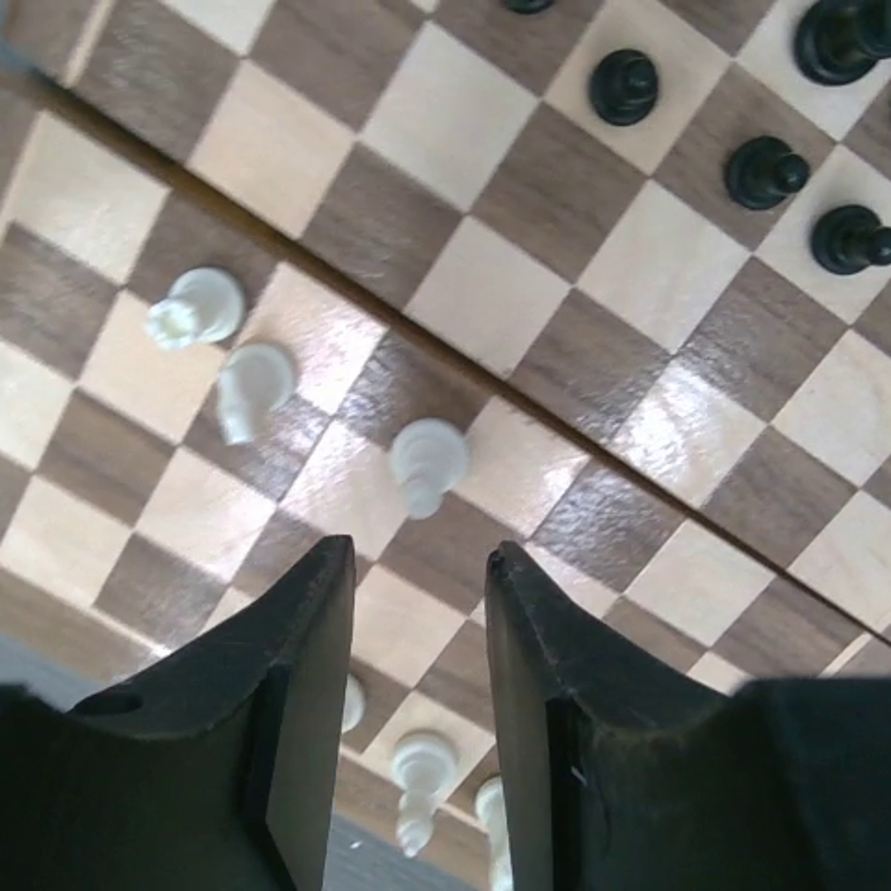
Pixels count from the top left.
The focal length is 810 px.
Tell me the along-axis distance from the gripper's tips to the board seen at (388, 119). Tell me briefly.
I'd say 94 millimeters.
Depth to the small white pawn seen at (426, 765), please. Tell me briefly.
Maybe 235 millimeters.
In which direction and by how much should the end effector translate sideways to align with the board seen at (388, 119)? Tell me briefly.
That's 6 millimeters left.
How far sideways must you move the gripper to be aligned with the small white pawn seen at (426, 765)? Tell me briefly.
2 millimeters right.
